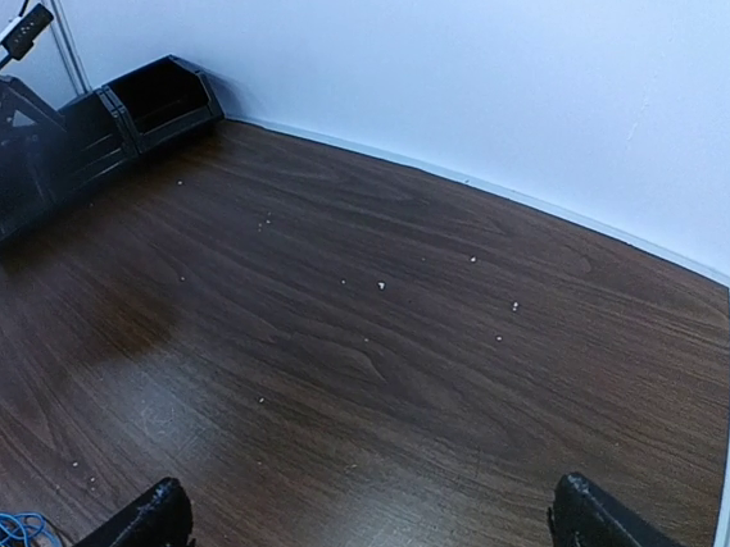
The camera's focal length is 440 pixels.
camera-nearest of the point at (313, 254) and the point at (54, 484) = The point at (54, 484)
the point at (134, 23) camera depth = 556mm
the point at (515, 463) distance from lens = 261mm
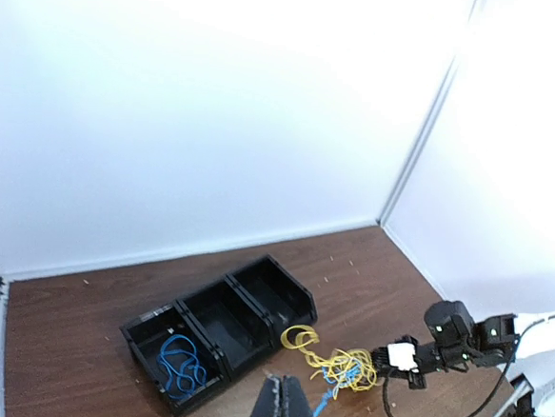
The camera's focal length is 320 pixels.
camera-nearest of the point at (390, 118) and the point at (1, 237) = The point at (1, 237)
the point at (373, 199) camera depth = 1026mm
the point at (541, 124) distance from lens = 581mm
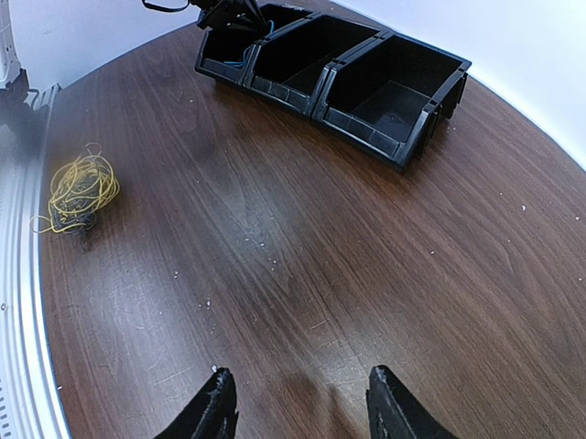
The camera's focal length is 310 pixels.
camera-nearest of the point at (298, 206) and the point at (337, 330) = The point at (337, 330)
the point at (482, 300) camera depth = 243mm
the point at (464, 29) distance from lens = 411mm
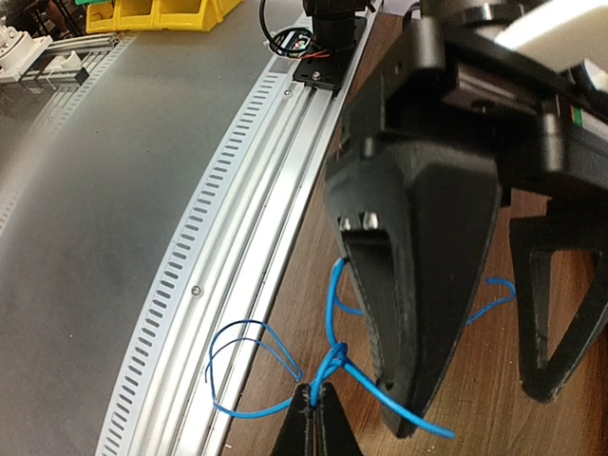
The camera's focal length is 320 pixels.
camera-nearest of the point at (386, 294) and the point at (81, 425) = The point at (386, 294)
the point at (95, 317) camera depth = 296mm
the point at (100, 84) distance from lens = 464mm
